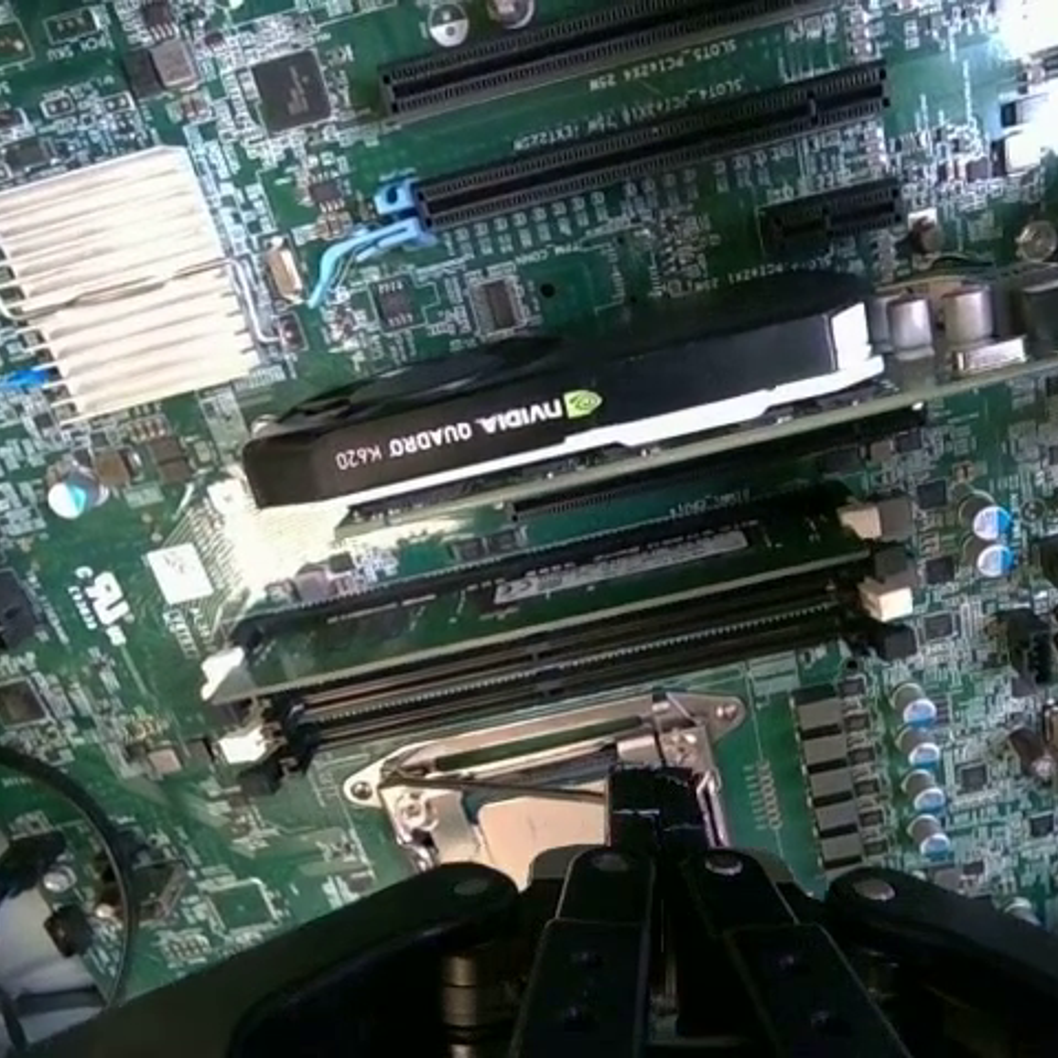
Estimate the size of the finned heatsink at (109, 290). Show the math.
True size ≈ 4.3 cm
Opposite edges: (75, 172), (142, 403)
Size in pixels = √((142 − 75)² + (403 − 172)²) = 241 px
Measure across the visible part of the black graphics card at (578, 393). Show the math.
True size ≈ 8.7 cm
Opposite edges: (248, 476), (865, 323)
Size in pixels = √((865 − 248)² + (476 − 323)²) = 636 px
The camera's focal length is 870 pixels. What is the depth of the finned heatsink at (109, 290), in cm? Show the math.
Distance = focal length × true size ÷ size in pixels = 870 × 4.3 ÷ 241 = 15.5 cm
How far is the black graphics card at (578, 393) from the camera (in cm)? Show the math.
Distance = focal length × true size ÷ size in pixels = 870 × 8.7 ÷ 636 = 11.9 cm
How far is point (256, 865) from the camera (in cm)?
23.1
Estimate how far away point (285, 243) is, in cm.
17.3
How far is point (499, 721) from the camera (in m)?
0.214
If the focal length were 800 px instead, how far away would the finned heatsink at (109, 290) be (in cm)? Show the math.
Distance = focal length × true size ÷ size in pixels = 800 × 4.3 ÷ 241 = 14.3 cm
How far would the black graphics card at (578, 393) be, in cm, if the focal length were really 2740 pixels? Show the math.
Distance = focal length × true size ÷ size in pixels = 2740 × 8.7 ÷ 636 = 37.5 cm
